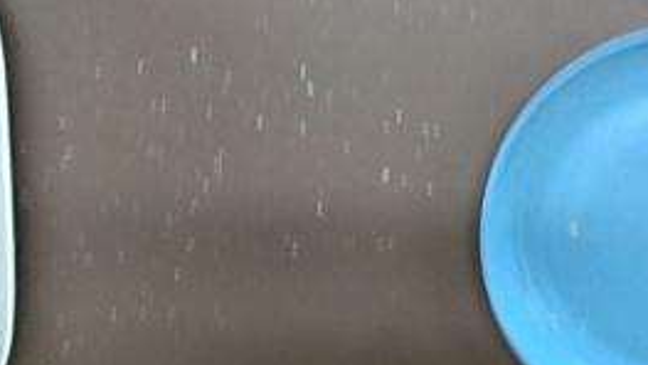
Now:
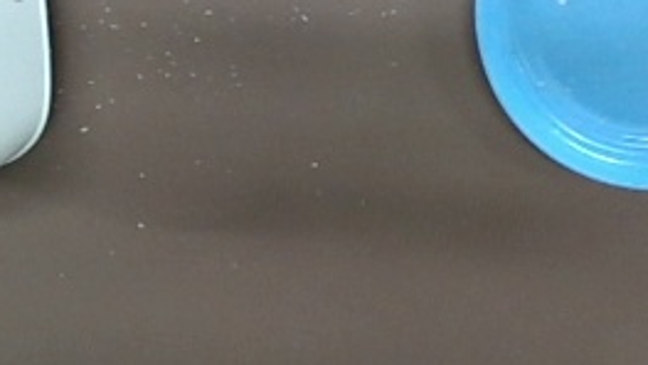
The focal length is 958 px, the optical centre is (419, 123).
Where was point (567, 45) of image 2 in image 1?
[582, 277]
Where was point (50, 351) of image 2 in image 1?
out of view
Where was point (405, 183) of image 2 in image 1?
out of view
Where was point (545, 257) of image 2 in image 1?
out of view
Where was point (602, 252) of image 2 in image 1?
out of view
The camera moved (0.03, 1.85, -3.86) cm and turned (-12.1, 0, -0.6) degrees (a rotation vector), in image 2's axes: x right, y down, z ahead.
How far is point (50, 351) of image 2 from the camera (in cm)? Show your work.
In image 1: out of view, so can't triangulate
Estimated depth ~ 57.8 cm
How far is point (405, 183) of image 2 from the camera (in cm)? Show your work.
In image 1: out of view, so can't triangulate
Estimated depth ~ 54.5 cm
